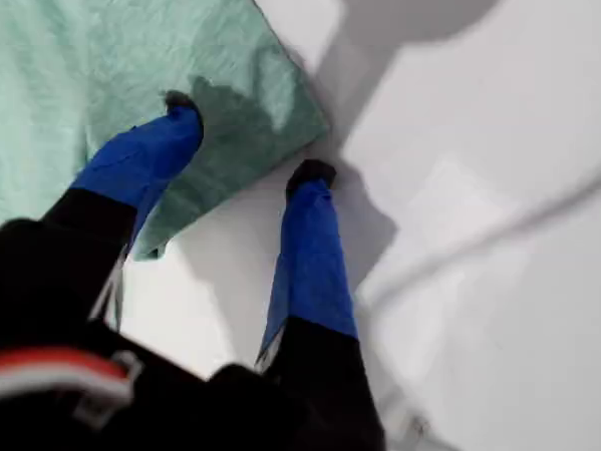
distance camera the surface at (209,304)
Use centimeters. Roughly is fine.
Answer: Close to 21 centimeters.
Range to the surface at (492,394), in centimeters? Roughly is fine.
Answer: About 16 centimeters from the camera.
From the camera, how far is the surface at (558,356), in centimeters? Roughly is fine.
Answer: I'd estimate 15 centimeters.
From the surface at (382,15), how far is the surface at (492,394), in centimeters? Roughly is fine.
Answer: About 12 centimeters.
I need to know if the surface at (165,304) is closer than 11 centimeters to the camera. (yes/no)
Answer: No
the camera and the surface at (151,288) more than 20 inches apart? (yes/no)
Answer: No
